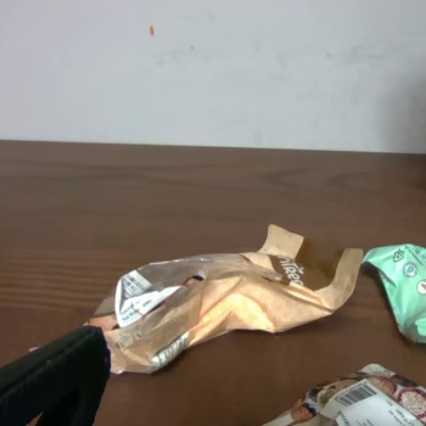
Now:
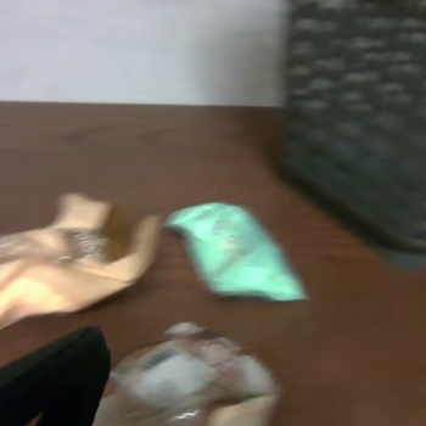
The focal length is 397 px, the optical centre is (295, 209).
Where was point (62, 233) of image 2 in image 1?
[270, 257]
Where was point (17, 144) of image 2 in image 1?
[229, 182]
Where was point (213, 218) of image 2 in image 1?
[406, 260]
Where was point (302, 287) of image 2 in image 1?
out of view
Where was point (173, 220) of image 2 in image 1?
[369, 258]
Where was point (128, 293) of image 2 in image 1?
[322, 324]
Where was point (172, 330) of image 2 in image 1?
[366, 369]
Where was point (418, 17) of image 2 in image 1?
out of view
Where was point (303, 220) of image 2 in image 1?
out of view
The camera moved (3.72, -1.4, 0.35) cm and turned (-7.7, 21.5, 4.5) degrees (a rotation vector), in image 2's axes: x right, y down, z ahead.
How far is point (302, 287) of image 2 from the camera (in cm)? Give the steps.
Same point in image 1: out of view, so can't triangulate
Depth ≈ 34.6 cm
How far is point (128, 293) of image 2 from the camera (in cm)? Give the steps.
Same point in image 1: (322, 324)
Lens distortion: small
Corrected for the turn = (322, 324) rotated by (7.7, -21.5, -4.5) degrees = (178, 275)
Shift in x = 178 - 128 = 50 px
Pixels from centre = 178 - 295 = -117 px
Depth = (focal length * move right - pixels from centre * move ahead) / shift = (397 * 3.72 - (-117) * 0.35) / 50 = (1476.84 - (-40.95)) / 50 = 1517.79 / 50 = 30.4 cm
